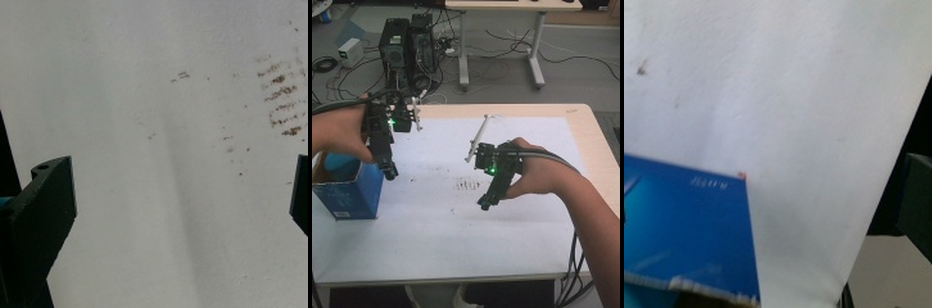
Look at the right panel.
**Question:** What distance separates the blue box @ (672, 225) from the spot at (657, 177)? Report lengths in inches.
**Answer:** 3.1 in

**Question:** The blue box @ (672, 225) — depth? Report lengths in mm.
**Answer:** 191 mm

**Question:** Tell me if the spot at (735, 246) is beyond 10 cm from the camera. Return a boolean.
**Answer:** true

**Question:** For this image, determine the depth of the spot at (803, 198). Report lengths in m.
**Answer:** 0.327 m

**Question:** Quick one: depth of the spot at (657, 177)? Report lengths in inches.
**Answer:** 10.0 in

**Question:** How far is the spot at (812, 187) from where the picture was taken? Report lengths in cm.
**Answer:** 32.5 cm

